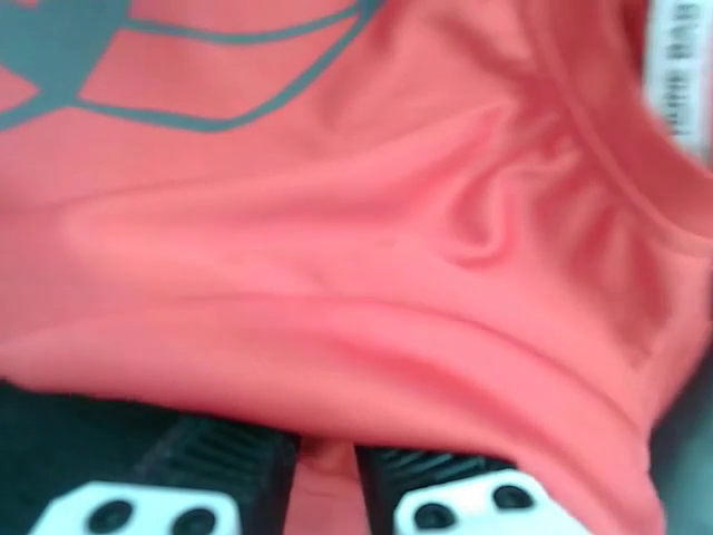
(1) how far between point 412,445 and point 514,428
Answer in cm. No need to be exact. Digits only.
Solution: 2
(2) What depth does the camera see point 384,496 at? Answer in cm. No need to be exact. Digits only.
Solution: 8
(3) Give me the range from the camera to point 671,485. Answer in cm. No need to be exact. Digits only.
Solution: 12
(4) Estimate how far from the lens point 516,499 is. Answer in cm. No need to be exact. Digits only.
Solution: 8
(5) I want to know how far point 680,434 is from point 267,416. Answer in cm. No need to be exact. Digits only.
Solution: 10
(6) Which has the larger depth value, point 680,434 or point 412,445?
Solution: point 680,434
